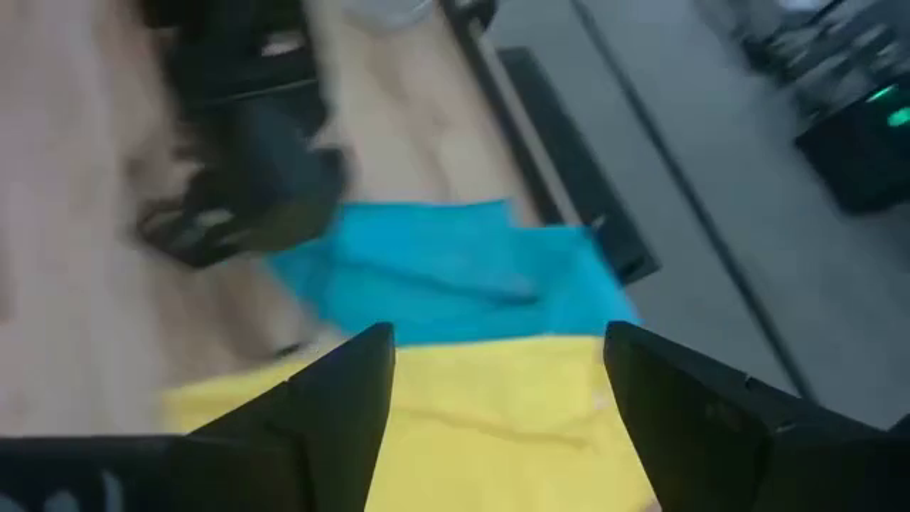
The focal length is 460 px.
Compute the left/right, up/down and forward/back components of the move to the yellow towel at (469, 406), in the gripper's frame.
0.2cm to the right; 22.3cm down; 25.7cm forward
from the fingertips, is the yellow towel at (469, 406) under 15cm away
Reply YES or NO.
NO
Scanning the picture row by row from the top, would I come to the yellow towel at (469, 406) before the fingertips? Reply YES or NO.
NO
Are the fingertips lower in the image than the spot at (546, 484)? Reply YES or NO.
NO
